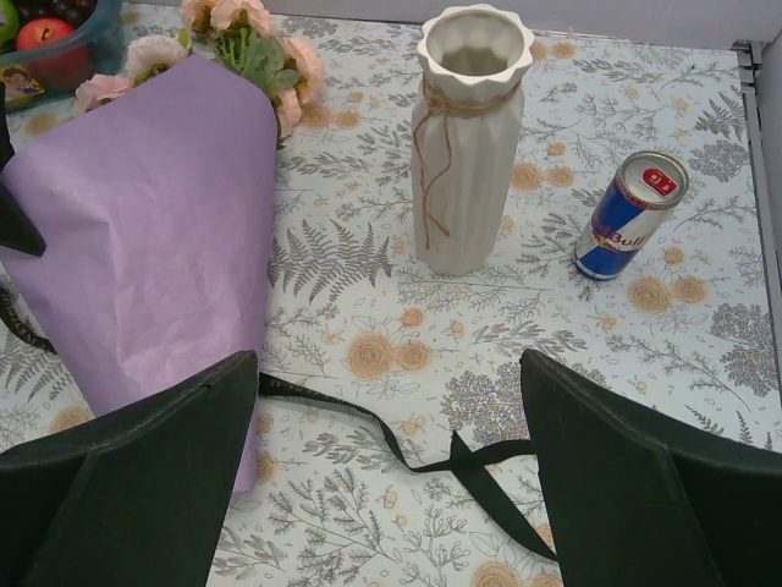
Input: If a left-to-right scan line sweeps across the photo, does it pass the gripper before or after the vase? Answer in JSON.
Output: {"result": "before"}
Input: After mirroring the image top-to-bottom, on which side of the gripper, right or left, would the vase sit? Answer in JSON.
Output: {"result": "right"}
